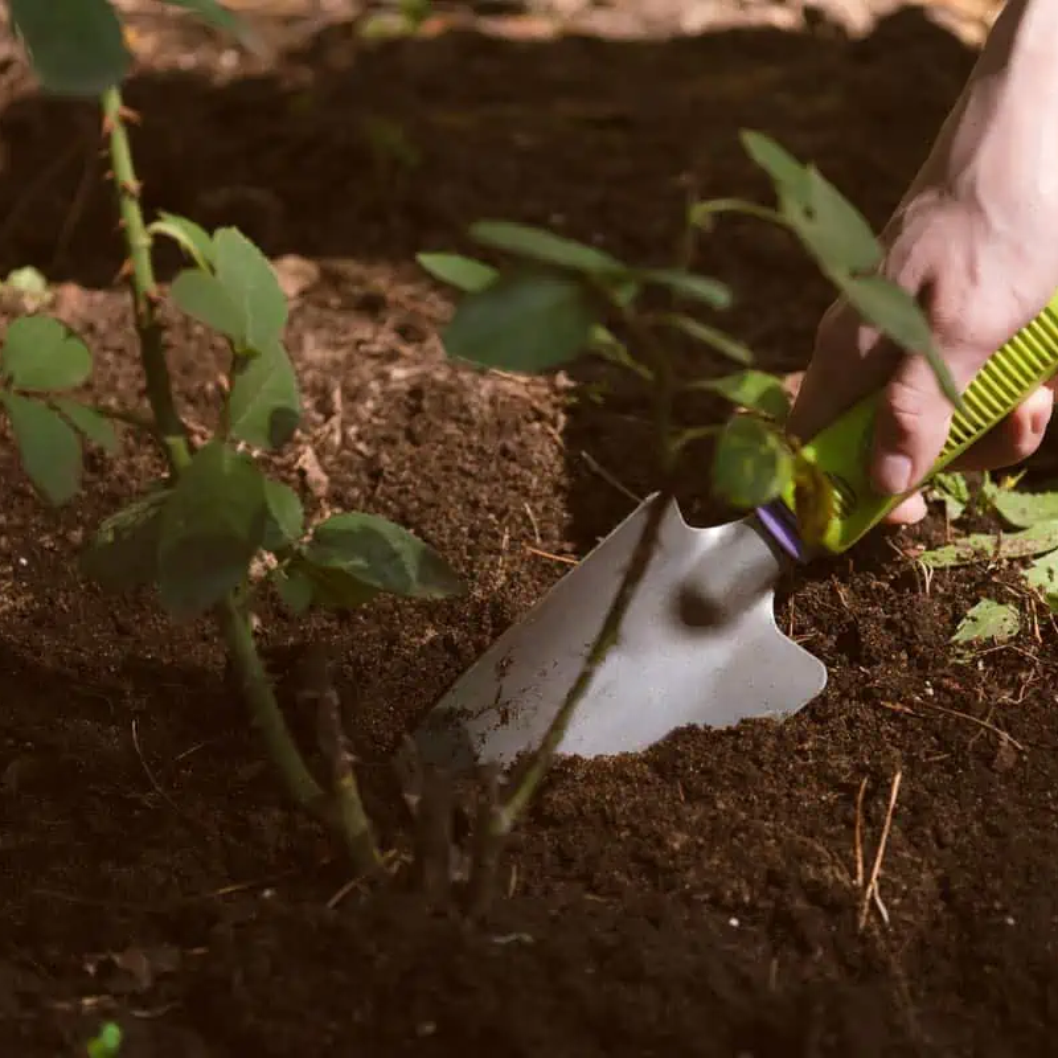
<question>Can you tell if the green trowel handle is more than 400 mm away from the camera? Format: JSON</question>
<answer>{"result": true}</answer>
<question>Can you tell if the thorny stem at (x=177, y=463) is more than 300 mm away from the camera? Format: JSON</question>
<answer>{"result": true}</answer>
<question>Can you tell if the garden trowel is more than 510 mm away from the camera? Format: JSON</question>
<answer>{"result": true}</answer>
